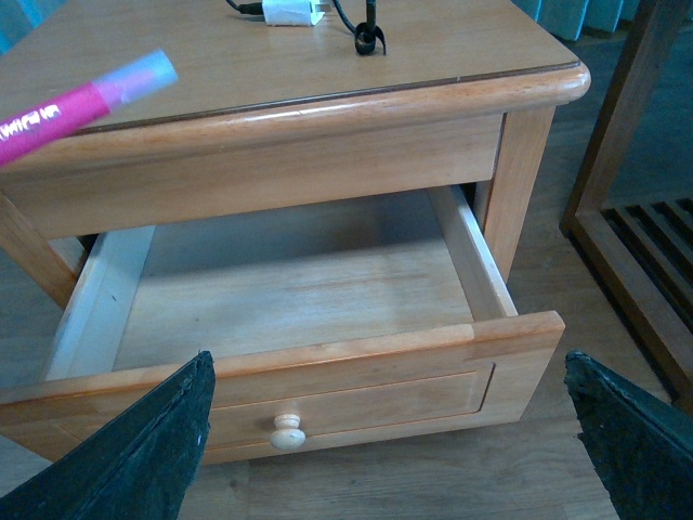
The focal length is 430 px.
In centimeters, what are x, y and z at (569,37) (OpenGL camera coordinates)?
(66.6, 68.6, -128.2)

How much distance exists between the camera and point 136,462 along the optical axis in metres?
0.068

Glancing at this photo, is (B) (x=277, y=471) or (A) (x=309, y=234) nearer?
(A) (x=309, y=234)

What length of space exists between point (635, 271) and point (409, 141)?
0.567 m

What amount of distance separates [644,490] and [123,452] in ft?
0.295

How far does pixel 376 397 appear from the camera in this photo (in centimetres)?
29.9

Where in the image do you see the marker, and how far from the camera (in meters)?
(65,108), 0.188 meters

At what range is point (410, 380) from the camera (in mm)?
288

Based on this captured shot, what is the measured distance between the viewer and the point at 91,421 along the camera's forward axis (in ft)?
0.937

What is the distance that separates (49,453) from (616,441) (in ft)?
1.205

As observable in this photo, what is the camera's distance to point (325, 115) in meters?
0.284

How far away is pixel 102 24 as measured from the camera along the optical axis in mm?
438

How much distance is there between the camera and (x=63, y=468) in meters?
0.063

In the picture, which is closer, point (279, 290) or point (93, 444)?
point (93, 444)

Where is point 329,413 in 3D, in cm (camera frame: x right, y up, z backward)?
(-1.3, -10.6, -30.9)

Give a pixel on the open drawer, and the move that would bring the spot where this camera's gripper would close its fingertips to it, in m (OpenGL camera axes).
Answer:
(379,402), offset (0.015, -0.074, -0.204)

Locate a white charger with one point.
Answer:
(287,12)

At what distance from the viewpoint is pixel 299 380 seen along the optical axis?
27.3cm

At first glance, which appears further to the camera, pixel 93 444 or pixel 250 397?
pixel 250 397

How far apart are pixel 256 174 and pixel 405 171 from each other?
114 millimetres
